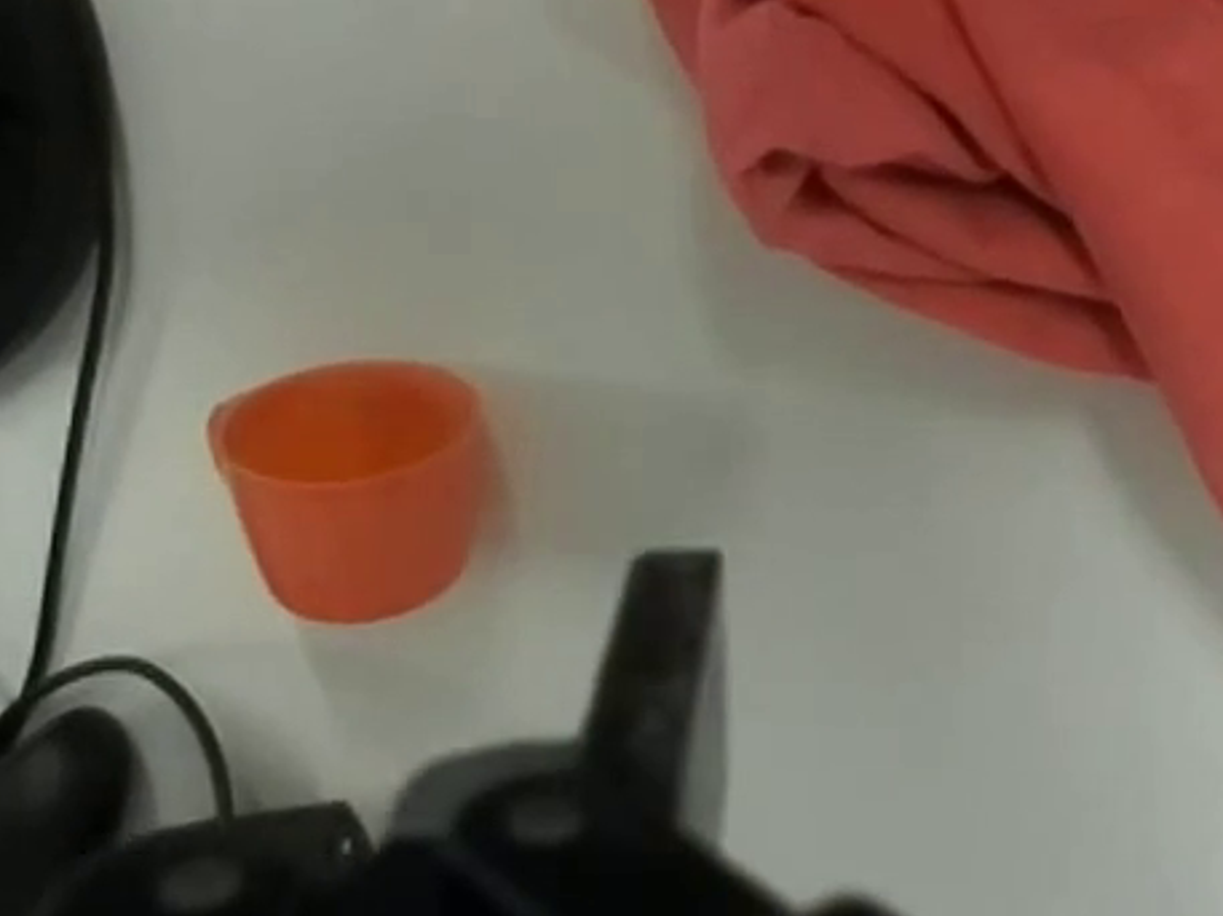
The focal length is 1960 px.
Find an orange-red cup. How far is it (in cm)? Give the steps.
Position in the image: (351, 445)
Endpoints: (241, 521), (485, 459)
Size in the image = √((485 − 241)² + (521 − 459)²) = 252 px
Real size ≈ 5.4 cm
Distance from the camera = focal length × real size ÷ size in the image = 1960 × 5.4 ÷ 252 = 42.0 cm
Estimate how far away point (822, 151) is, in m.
0.355
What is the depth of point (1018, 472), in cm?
45.5
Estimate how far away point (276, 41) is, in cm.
45.6
